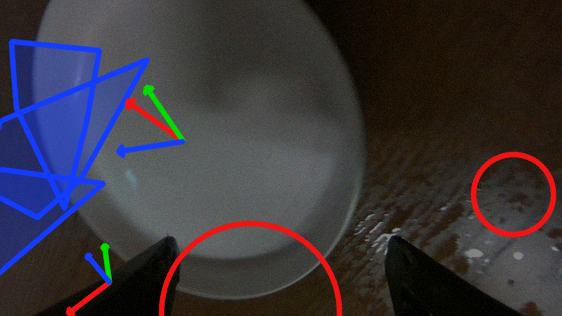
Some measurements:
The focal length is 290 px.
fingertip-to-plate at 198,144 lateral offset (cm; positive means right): -5
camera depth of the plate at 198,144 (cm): 17
